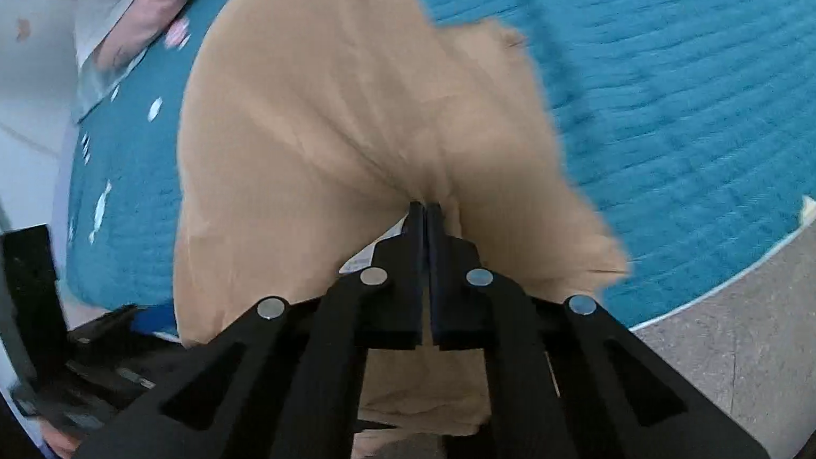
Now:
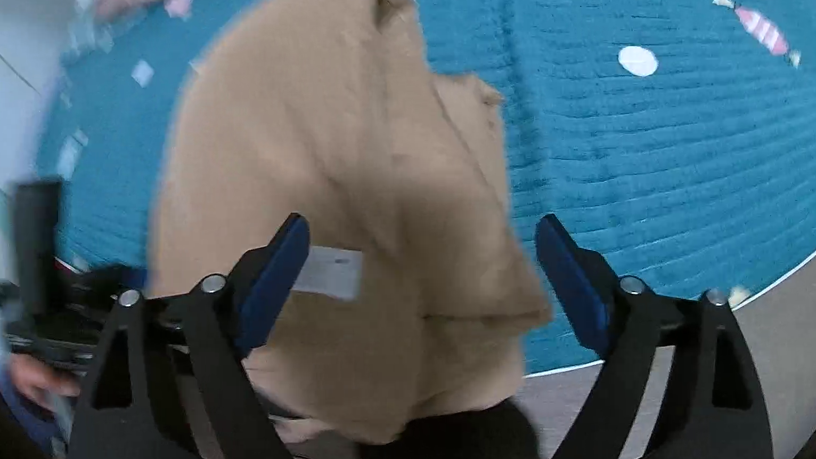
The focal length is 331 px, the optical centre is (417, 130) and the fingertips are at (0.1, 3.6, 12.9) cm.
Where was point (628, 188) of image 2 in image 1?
[679, 107]
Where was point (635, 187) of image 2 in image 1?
[686, 105]
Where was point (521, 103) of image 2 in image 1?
[546, 39]
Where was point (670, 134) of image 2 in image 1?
[707, 43]
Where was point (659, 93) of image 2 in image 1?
[684, 4]
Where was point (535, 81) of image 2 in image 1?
[554, 15]
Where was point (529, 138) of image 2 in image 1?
[563, 73]
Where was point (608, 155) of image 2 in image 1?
[651, 76]
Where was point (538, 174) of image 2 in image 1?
[581, 109]
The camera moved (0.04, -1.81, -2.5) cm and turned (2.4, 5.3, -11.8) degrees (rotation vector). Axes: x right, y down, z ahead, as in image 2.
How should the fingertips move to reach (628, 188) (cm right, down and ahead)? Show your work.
In image 1: (679, 107)
Lens distortion: too large to triangulate
Depth ≈ 22.3 cm
Right of the camera ≈ 17.0 cm
Down from the camera ≈ 4.7 cm
From the fingertips = (right, down, depth) - fingertips = (17.0, 4.7, 22.3) - (0.1, 3.6, 12.9) = (16.9, 1.1, 9.4) cm
Would closing now pinch that exact spot? no
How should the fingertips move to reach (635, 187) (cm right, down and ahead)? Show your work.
In image 1: (686, 105)
Lens distortion: too large to triangulate
Depth ≈ 22.2 cm
Right of the camera ≈ 17.7 cm
Down from the camera ≈ 4.6 cm
From the fingertips = (right, down, depth) - fingertips = (17.7, 4.6, 22.2) - (0.1, 3.6, 12.9) = (17.6, 1.0, 9.3) cm
Would closing now pinch that exact spot? no
